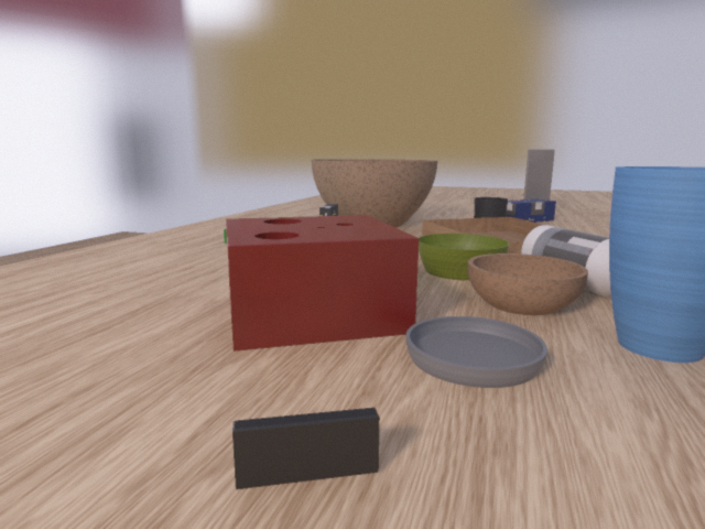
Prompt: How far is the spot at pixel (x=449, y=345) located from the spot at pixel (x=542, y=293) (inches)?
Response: 3.8

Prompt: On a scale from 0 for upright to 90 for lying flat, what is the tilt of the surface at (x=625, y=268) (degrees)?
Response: 7

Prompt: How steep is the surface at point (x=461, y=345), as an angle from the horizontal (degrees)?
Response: 0

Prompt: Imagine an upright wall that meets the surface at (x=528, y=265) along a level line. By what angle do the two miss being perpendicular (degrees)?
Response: 80

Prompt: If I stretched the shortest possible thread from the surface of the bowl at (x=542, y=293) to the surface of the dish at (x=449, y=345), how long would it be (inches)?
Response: 1.6

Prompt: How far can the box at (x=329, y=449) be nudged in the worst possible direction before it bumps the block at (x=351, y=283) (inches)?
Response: 5.0

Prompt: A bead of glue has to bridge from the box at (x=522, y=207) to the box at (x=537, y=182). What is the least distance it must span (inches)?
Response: 1.1

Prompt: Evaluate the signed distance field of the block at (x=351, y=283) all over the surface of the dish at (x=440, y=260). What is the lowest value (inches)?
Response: 3.0

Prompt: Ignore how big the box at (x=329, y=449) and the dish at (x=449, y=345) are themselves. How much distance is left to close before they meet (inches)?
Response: 3.2

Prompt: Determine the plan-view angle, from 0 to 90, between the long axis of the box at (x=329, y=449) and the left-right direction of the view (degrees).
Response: 11

